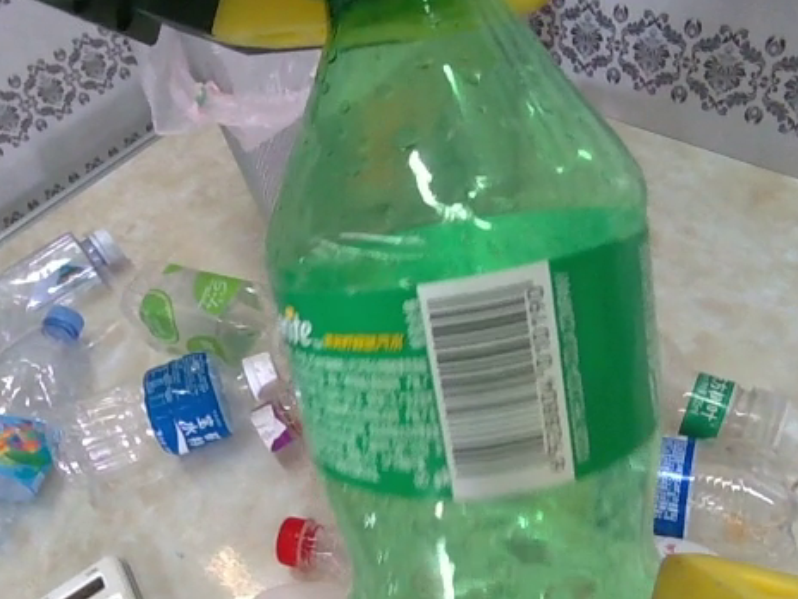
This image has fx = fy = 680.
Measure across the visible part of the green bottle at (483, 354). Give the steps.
Actual span ≈ 5.5 cm
Edges: (292, 366), (656, 345)
Span in pixels = sqrt((656 - 292)^2 + (366 - 345)^2) = 365 px
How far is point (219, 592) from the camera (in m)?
0.419
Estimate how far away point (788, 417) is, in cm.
40.6
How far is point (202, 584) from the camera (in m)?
0.425
